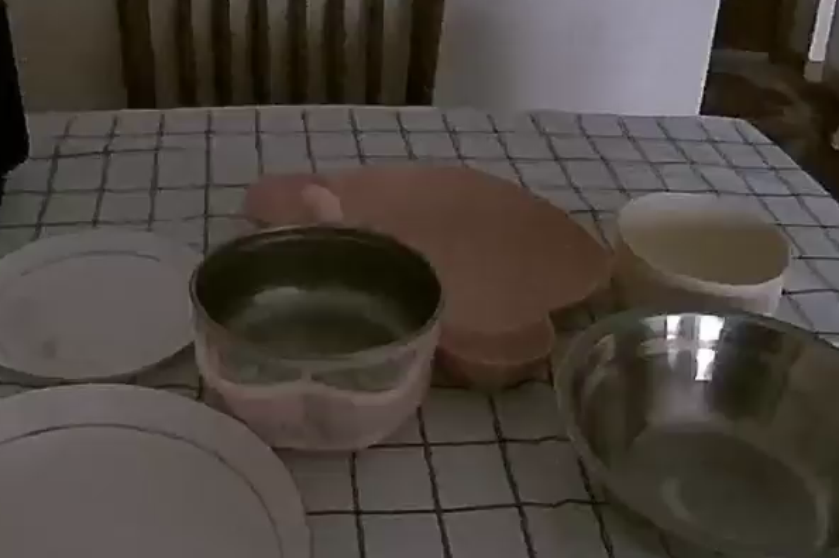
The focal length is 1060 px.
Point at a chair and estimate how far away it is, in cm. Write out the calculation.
Pixel: (282, 6)
Edges: (116, 9), (445, 5)
Size in pixels = √((445 − 116)² + (9 − 5)²) = 329 px
Physical size ≈ 44.7 cm
Distance from the camera = focal length × physical size ÷ size in pixels = 1060 × 44.7 ÷ 329 = 144.0 cm
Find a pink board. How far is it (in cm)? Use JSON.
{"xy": [481, 247], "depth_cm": 65.4}
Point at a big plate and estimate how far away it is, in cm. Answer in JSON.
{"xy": [72, 555], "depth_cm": 45.3}
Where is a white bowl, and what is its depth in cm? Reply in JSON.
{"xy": [702, 269], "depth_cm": 59.9}
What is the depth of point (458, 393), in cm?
56.6
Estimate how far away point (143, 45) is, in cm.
137.0
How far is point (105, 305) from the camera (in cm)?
62.0
